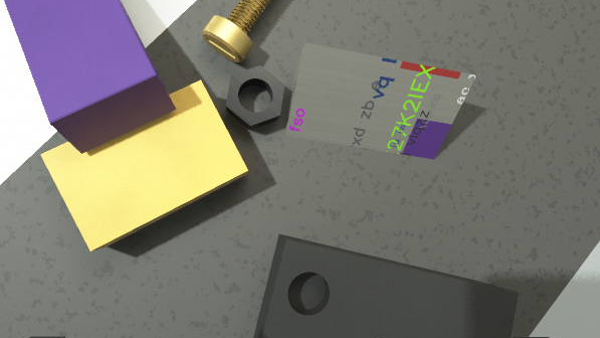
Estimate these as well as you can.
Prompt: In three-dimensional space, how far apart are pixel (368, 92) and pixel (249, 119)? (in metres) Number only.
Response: 0.057

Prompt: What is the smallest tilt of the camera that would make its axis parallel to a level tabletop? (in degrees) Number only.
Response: 82

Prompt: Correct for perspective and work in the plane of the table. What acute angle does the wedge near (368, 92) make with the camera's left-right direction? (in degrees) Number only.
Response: 8

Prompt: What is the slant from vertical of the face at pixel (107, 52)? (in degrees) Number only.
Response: 68

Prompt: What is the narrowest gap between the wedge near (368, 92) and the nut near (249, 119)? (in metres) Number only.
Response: 0.004

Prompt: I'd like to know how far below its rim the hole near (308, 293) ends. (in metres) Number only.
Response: 0.011

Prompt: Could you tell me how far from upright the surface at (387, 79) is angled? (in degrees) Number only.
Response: 41

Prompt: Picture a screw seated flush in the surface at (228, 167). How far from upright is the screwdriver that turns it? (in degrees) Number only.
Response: 0

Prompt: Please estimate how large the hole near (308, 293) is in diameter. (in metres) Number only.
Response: 0.017

